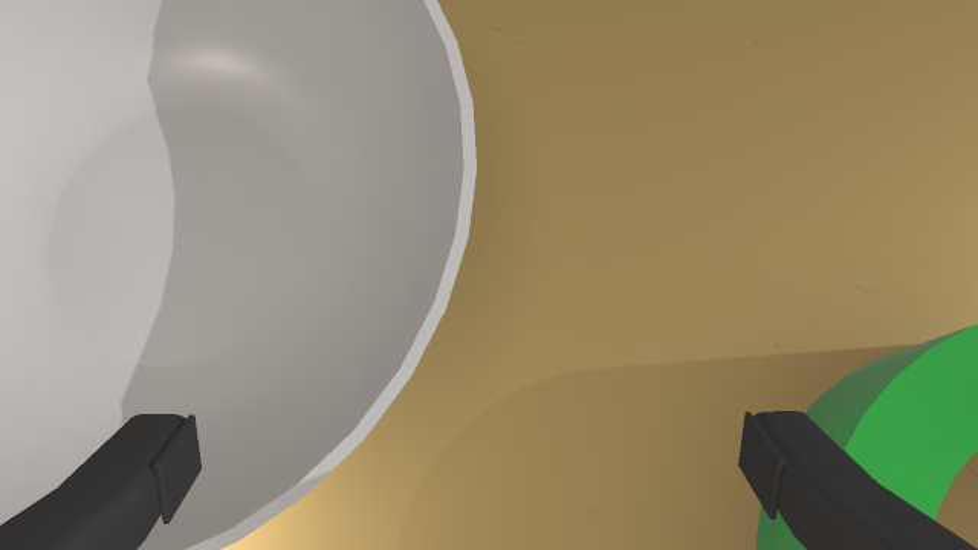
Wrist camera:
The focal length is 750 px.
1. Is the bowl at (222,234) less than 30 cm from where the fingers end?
Yep.
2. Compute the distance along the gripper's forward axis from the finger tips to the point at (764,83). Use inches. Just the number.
4.7
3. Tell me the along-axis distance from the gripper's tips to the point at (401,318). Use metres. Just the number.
0.063
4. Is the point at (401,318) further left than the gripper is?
Yep.
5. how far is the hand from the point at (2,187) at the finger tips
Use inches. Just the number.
7.4
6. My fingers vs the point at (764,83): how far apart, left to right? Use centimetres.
right: 8.7
